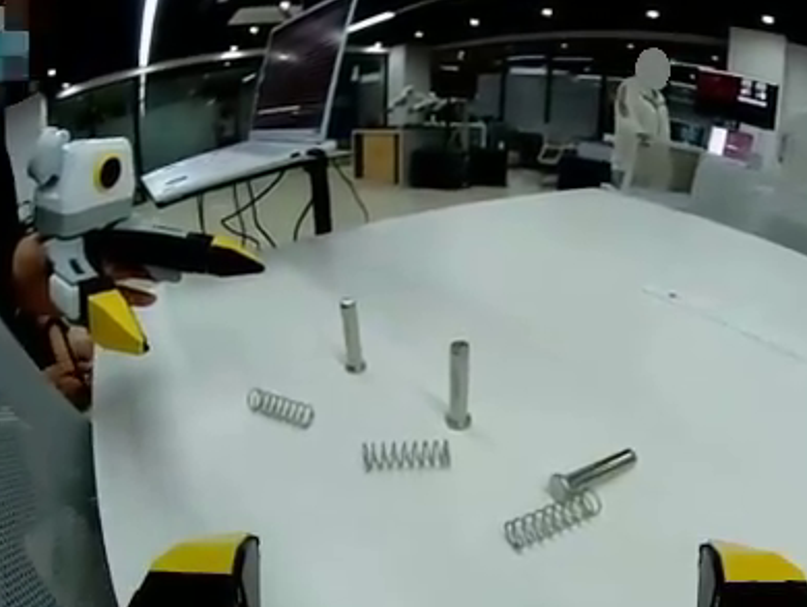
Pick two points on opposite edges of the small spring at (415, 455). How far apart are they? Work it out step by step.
Real size: about 5.3 cm
Opposite edges: (362, 457), (449, 454)
Size in pixels = sqrt((449 - 362)^2 + (457 - 454)^2) = 87 px
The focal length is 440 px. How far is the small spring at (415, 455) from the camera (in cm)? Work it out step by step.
Distance from the camera = focal length * real size / size in pixels = 440 * 5.3 / 87 = 26.8 cm
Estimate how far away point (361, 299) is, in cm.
45.7
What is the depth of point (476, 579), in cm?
19.1
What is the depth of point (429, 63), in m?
5.399
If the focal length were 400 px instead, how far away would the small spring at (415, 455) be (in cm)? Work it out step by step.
Distance from the camera = focal length * real size / size in pixels = 400 * 5.3 / 87 = 24.4 cm
